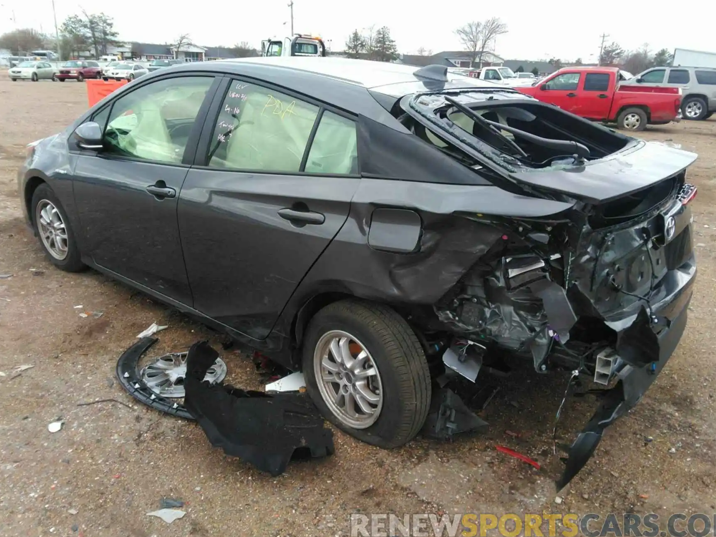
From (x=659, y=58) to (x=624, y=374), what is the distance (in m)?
75.8

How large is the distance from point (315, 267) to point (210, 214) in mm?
753

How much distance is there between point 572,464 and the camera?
2253 mm

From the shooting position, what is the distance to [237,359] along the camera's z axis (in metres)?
3.44

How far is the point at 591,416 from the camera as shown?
2.92 metres

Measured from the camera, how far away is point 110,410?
2924mm

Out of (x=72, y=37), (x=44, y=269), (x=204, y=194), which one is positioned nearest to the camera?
(x=204, y=194)

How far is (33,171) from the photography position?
170 inches

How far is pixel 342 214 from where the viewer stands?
2466 mm

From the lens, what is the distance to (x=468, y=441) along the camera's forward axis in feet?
9.22

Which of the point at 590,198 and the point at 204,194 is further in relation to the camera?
the point at 204,194

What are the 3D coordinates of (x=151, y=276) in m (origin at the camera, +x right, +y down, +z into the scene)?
(-1.32, 0.05, 3.51)

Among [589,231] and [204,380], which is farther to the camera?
[204,380]

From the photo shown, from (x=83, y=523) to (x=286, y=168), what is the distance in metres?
1.79

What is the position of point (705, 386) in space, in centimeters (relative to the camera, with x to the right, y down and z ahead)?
(211, 71, 332)

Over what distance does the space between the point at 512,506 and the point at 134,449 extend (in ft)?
5.86

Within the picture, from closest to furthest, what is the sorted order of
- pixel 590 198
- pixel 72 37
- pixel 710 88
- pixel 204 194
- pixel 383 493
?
pixel 590 198 < pixel 383 493 < pixel 204 194 < pixel 710 88 < pixel 72 37

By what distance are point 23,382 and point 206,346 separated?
107 centimetres

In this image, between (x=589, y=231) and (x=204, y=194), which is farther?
(x=204, y=194)

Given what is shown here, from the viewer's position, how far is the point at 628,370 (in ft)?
7.68

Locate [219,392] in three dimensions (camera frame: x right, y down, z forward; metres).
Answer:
(-0.72, 0.64, 2.86)

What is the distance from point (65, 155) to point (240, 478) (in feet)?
9.35

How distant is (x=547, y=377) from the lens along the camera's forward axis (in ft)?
11.0
